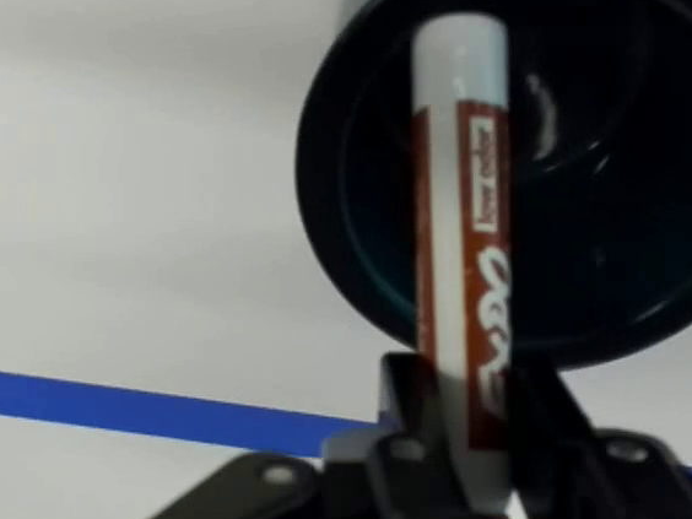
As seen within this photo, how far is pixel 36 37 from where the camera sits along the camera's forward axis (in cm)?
27.2

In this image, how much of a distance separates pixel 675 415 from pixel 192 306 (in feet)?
0.608

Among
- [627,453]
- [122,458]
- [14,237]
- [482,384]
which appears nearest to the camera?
[627,453]

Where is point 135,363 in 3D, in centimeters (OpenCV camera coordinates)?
(-8.1, 4.0, 34.2)

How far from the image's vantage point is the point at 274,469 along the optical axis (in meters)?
0.118

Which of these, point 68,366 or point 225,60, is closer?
point 225,60

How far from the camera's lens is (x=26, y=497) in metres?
0.387

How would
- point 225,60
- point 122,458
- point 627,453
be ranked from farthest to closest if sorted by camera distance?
point 122,458 > point 225,60 > point 627,453

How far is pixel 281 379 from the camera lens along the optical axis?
34.3 cm

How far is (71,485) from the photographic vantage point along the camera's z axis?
14.98 inches

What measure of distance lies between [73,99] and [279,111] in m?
0.065

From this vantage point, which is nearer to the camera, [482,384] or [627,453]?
[627,453]

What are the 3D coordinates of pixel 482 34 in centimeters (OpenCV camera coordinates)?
(2.5, -4.1, 17.2)

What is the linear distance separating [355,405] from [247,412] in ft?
0.142

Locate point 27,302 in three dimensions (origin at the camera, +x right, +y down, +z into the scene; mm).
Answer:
(-118, 16, 327)

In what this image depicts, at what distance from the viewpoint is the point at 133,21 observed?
0.880 ft

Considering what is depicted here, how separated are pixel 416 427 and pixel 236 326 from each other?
20.0 cm

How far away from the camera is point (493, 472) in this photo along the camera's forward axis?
0.156 m

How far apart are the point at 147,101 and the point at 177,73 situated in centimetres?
1.4

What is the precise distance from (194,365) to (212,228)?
63mm

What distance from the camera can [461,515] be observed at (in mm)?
104

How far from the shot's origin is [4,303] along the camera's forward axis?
0.328 metres

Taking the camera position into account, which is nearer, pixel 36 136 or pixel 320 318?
pixel 36 136
